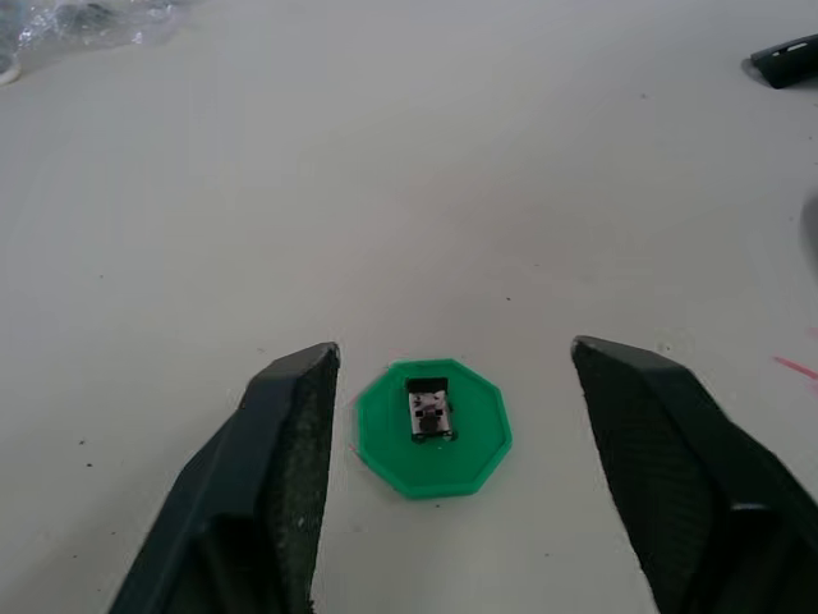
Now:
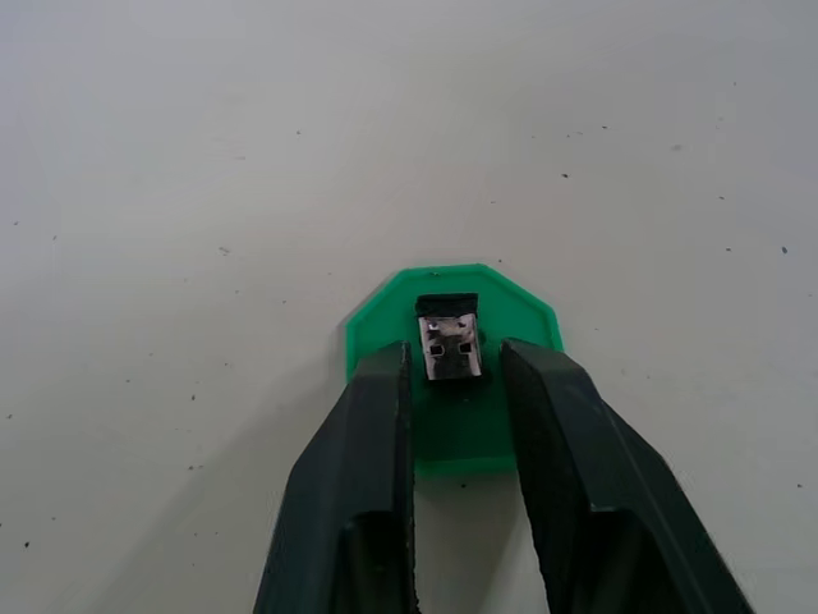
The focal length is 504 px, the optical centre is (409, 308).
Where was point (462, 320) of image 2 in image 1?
[436, 395]
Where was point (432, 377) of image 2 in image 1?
[416, 431]
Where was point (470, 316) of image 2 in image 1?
[442, 392]
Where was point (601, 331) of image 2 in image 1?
[535, 405]
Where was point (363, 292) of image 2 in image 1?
[369, 378]
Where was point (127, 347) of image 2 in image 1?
[200, 416]
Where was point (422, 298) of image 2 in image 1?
[410, 380]
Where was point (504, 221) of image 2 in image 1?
[468, 330]
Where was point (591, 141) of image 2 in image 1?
[531, 274]
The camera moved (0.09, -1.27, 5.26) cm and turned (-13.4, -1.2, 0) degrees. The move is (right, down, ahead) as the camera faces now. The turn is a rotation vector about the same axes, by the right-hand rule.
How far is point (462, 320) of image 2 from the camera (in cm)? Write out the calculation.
Same point in image 1: (436, 395)
Lens distortion: small
With the camera's turn undone = (436, 395) rotated by (13.4, 1.2, 0) degrees = (446, 276)
Disparity in y = 276 - 320 = -44 px
Pixels from centre = 276 - 308 = -32 px
Depth = (focal length · move down - pixels from centre · move ahead) / disparity = (504 · (-1.27) - (-32) · 5.26) / (-44) = (-640.08 - (-168.32)) / (-44) = -471.76 / (-44) = 10.7 cm
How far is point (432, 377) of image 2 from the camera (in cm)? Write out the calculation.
Same point in image 1: (416, 431)
Lens distortion: small
With the camera's turn undone = (416, 431) rotated by (13.4, 1.2, 0) degrees = (426, 311)
Disparity in y = 311 - 377 = -66 px
Pixels from centre = 311 - 308 = 3 px
Depth = (focal length · move down - pixels from centre · move ahead) / disparity = (504 · (-1.27) - 3 · 5.26) / (-66) = (-640.08 - 15.78) / (-66) = -655.86 / (-66) = 9.9 cm
